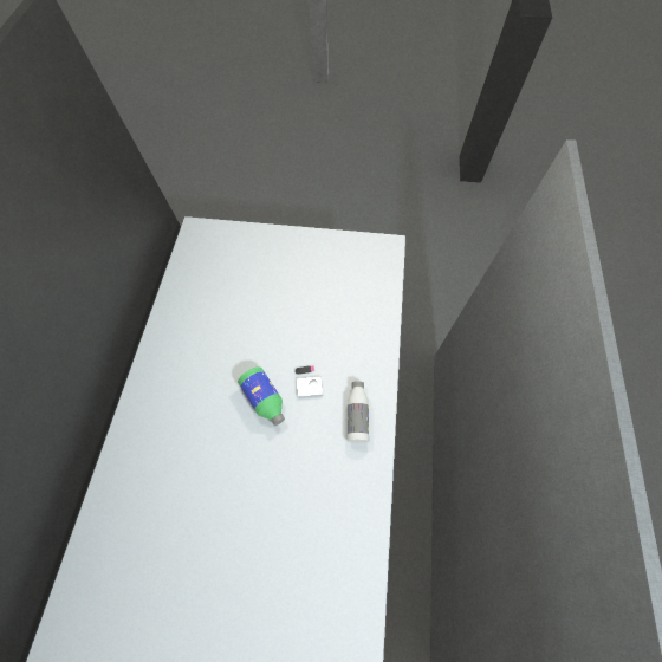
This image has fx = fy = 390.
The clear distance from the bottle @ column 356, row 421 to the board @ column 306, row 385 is 6.4 centimetres.
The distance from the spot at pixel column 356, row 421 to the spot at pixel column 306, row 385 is 15.6 centimetres.
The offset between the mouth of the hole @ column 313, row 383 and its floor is 1.3 centimetres.
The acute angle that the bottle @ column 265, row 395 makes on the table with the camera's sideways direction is 55°.
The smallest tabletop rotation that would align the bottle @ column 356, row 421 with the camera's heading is 3°.
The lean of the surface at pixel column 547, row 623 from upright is 0°.
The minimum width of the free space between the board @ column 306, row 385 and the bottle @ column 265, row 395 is 3.9 centimetres.
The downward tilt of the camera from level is 65°.
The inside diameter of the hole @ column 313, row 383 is 2.3 centimetres.
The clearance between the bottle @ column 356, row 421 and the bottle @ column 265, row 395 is 14.7 centimetres.
